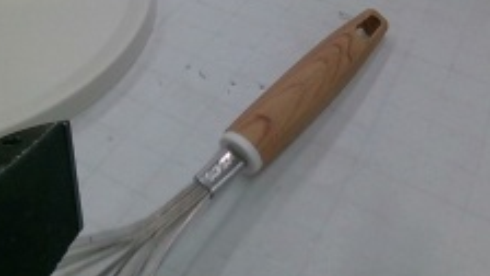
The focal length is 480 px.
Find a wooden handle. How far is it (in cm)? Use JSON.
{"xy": [283, 112], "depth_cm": 19.6}
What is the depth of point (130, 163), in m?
0.20
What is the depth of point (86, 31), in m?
0.24
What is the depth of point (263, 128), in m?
0.19
